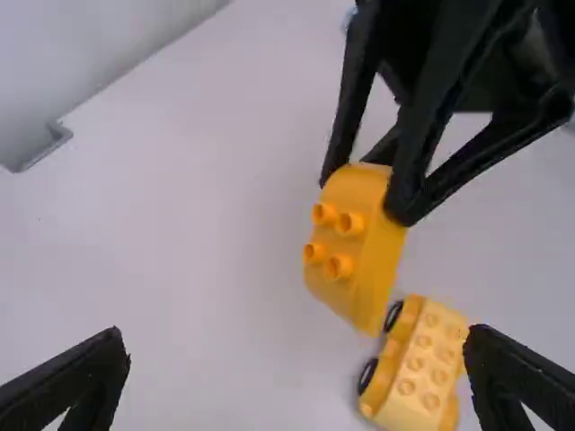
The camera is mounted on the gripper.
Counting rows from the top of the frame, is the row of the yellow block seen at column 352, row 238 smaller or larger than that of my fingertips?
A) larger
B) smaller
B
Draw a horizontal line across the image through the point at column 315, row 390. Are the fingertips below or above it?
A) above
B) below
A
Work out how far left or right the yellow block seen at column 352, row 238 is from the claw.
19 millimeters to the right.
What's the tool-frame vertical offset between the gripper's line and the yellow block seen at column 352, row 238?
14 millimeters up.
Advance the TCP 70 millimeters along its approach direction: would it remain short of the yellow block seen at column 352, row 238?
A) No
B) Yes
A
